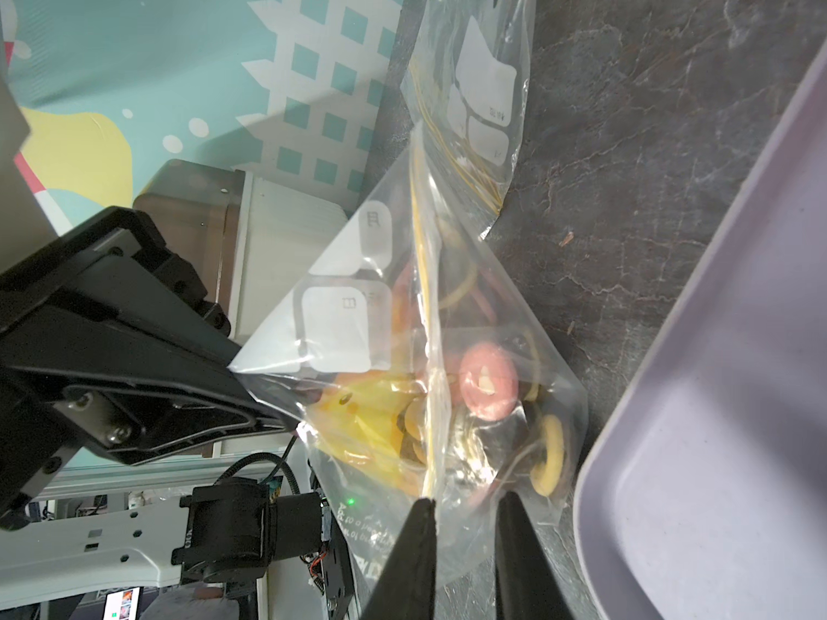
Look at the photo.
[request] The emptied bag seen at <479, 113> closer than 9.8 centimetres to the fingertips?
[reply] no
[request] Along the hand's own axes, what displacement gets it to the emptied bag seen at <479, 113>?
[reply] 0.8 centimetres right, 9.1 centimetres up, 15.9 centimetres forward
